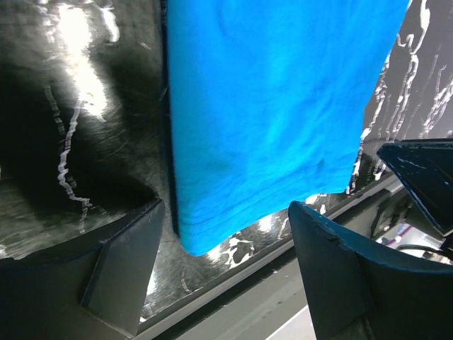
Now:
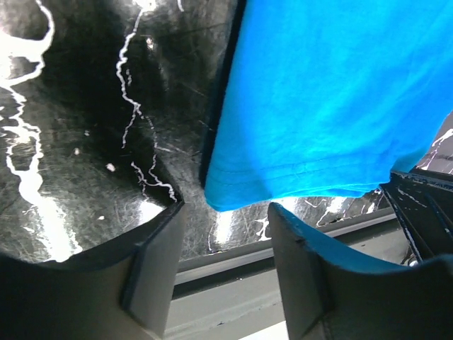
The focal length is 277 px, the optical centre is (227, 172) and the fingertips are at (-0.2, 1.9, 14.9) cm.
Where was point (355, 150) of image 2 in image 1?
[297, 168]
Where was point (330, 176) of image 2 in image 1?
[282, 196]
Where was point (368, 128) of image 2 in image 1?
[301, 149]
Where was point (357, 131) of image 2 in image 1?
[293, 154]
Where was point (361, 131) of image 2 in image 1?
[296, 153]
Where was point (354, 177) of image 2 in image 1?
[301, 190]
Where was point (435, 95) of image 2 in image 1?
[347, 105]
